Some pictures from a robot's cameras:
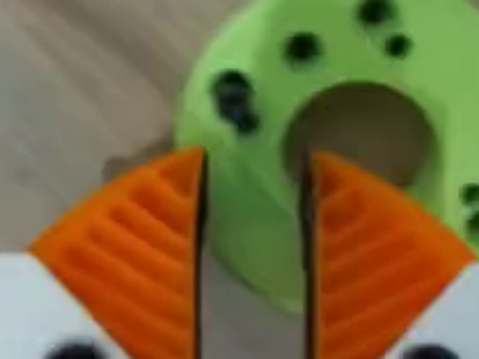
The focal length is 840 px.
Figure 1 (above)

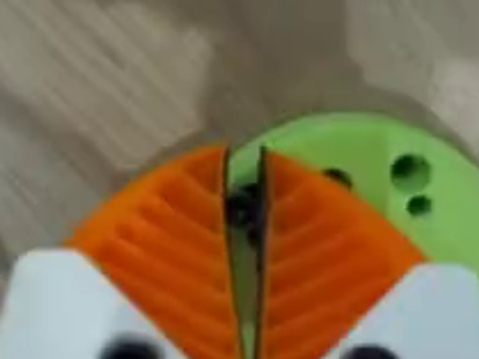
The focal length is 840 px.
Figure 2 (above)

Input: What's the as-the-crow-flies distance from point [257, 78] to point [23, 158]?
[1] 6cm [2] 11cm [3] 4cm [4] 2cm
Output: 1
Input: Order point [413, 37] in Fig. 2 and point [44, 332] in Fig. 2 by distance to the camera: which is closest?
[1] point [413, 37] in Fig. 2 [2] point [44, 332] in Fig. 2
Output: 2
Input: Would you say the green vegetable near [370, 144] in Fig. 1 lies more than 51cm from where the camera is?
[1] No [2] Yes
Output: 1
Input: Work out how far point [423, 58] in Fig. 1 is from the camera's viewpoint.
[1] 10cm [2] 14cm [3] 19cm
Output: 3
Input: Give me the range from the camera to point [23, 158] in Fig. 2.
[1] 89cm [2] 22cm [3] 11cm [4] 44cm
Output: 2
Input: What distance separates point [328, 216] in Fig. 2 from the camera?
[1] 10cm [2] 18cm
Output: 2
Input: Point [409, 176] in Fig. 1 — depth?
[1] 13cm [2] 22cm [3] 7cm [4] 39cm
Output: 2
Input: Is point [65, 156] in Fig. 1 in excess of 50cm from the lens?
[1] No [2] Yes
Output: 1
